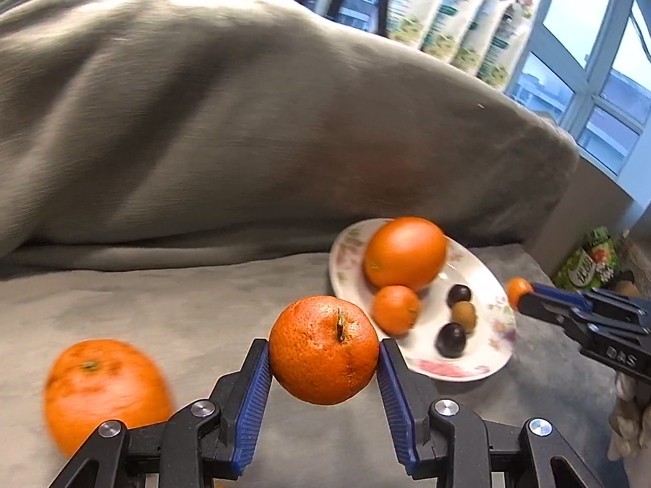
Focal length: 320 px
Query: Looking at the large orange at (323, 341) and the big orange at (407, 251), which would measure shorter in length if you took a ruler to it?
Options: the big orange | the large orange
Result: the large orange
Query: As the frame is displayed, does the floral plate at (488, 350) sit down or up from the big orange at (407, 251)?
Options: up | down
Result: down
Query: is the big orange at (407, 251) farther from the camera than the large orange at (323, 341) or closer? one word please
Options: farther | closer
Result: farther
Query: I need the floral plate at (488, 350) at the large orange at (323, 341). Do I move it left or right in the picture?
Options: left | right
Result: left
